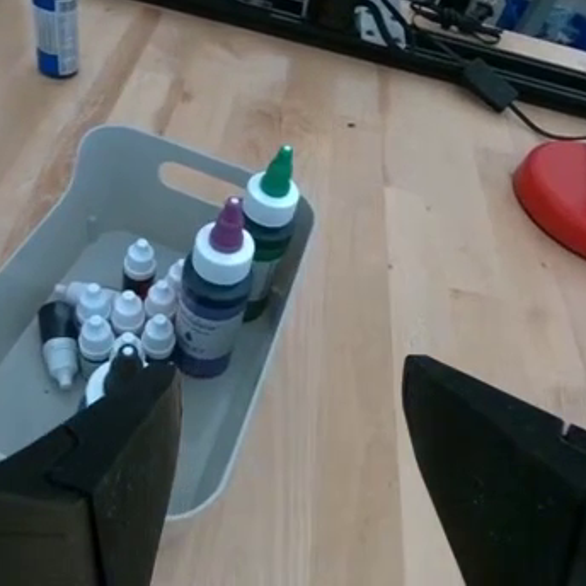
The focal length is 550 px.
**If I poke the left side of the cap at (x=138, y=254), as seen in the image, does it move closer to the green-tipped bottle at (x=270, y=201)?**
Yes.

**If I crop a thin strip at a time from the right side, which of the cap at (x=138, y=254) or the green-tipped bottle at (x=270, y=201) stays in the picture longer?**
The cap.

